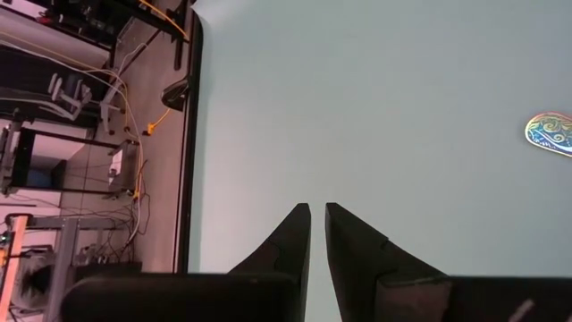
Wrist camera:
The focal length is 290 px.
In this picture, how far from the camera is pixel (39, 266) in m?
Answer: That's 2.21 m.
Which of pixel (307, 61) and pixel (21, 64) is at the greater distance from the camera?
Answer: Pixel (21, 64) is the farther one.
Depth comparison between pixel (460, 210) and pixel (46, 39): which is farther?
Answer: Farther: pixel (46, 39)
At what distance from the camera does pixel (98, 214) appear in m?
Answer: It's about 3.19 m away.
From the camera, how far is pixel (97, 253) in m?
Answer: Somewhere near 2.75 m.
Compute the norm of the vector from pixel (97, 253) to pixel (46, 39). Answer in m.
Answer: Around 2.91 m, point to point.
Compute the norm of the vector from pixel (39, 266) to pixel (307, 61). Answer in m.
Answer: It's about 2.87 m.
How far would I have to move to get from pixel (98, 214) to pixel (21, 64) in a straight line in m?
Answer: The distance is about 1.89 m.
